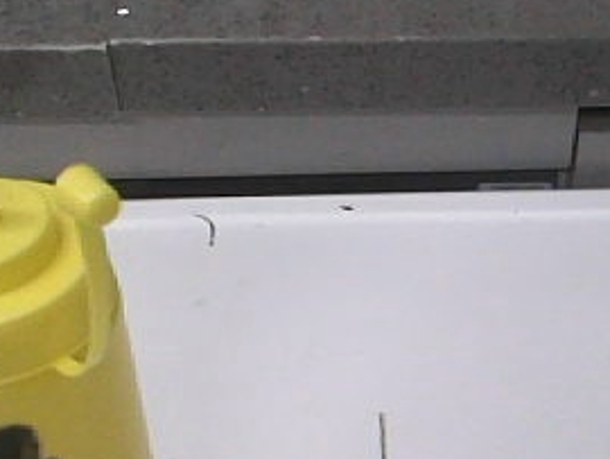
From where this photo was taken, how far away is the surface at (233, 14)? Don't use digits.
Fifty-three centimetres
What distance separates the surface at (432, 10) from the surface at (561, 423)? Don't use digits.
Twenty centimetres
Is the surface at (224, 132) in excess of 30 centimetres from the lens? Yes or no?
Yes
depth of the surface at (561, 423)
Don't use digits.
Forty-five centimetres
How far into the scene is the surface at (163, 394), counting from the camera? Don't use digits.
Forty-seven centimetres
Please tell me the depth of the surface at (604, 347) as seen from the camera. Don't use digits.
Forty-eight centimetres
